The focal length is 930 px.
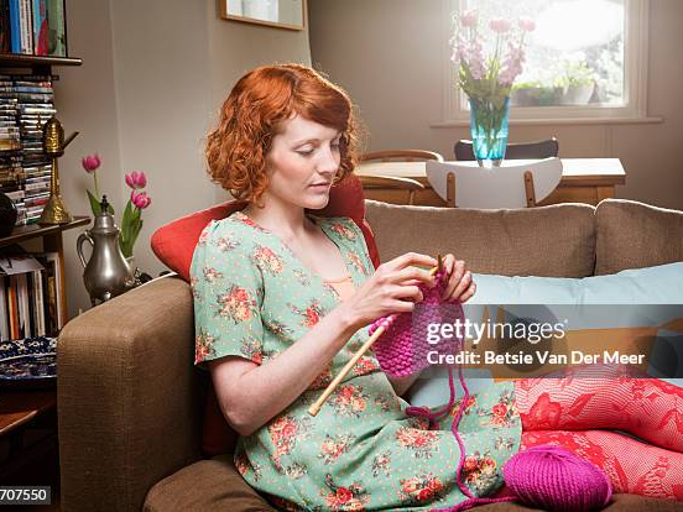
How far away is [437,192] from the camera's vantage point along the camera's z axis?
330cm

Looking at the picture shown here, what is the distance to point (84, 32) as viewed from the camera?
10.6 feet

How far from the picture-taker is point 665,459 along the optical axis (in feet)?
4.74

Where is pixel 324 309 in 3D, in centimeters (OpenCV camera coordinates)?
(-3, 9, 150)

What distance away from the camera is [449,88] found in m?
5.42

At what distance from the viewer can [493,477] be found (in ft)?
4.61

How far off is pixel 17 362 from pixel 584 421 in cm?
131

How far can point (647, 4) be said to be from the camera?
5.12 meters

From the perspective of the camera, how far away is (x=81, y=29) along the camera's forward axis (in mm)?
3213

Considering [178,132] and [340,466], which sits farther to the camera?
[178,132]

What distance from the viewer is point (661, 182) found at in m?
5.26

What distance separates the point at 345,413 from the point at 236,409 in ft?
0.57

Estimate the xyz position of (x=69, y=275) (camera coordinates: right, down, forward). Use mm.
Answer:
(-946, 67, 3227)

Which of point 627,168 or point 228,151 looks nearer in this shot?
point 228,151

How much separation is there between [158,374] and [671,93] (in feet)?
14.6

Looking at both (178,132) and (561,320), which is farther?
(178,132)

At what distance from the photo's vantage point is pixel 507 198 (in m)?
3.20

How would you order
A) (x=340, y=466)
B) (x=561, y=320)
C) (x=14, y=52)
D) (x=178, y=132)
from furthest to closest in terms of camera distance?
(x=178, y=132)
(x=14, y=52)
(x=561, y=320)
(x=340, y=466)

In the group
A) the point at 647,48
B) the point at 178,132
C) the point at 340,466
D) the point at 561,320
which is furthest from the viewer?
the point at 647,48

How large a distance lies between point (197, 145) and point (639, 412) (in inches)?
93.0

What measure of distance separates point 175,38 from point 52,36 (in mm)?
796

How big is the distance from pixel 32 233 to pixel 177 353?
1.13 meters

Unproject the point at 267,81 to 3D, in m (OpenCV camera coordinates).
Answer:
(-0.12, -0.29, 1.53)
